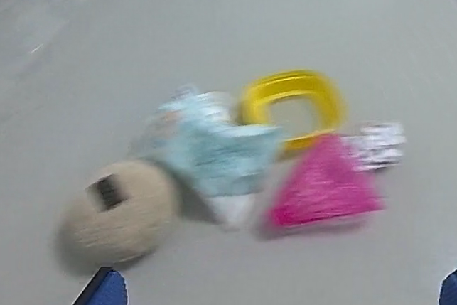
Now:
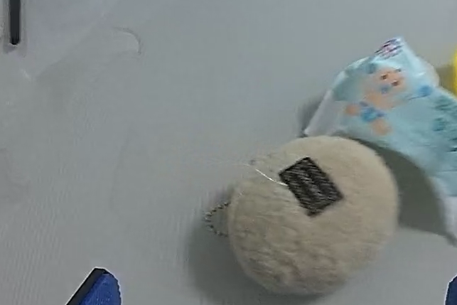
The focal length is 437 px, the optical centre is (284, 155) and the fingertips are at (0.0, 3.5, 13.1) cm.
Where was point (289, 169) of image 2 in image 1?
[95, 184]
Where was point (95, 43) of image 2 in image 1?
[16, 97]
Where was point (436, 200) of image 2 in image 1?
[203, 200]
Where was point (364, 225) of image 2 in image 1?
[137, 216]
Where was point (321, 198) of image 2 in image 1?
[109, 201]
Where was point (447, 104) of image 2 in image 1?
[203, 132]
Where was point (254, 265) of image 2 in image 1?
[75, 244]
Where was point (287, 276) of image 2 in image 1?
[93, 250]
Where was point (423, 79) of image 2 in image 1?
[192, 116]
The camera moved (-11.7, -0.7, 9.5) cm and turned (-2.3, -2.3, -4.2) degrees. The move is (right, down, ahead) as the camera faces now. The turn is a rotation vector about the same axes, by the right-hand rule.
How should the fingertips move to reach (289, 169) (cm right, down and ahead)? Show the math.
In image 1: (95, 184)
Lens distortion: too large to triangulate
Estimated depth ≈ 18.2 cm
Right of the camera = (x − centre x) × depth ÷ focal length = (289 − 284) × 18.2 ÷ 437 = 0.2 cm
Down from the camera = (y − centre y) × depth ÷ focal length = (169 − 155) × 18.2 ÷ 437 = 0.6 cm
From the fingertips = (right, down, depth) − fingertips = (0.2, 0.6, 18.2) − (0.0, 3.5, 13.1) = (0.2, -2.9, 5.1) cm
Between the fingers? no
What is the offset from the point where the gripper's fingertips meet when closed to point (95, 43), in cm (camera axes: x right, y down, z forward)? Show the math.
In image 1: (16, 97)
Lens distortion: too large to triangulate
Estimated depth ≈ 28.8 cm
Right of the camera ≈ -13.7 cm
Down from the camera ≈ -8.1 cm
From the fingertips = (right, down, depth) − fingertips = (-13.7, -8.1, 28.8) − (0.0, 3.5, 13.1) = (-13.7, -11.6, 15.7) cm
Between the fingers? no
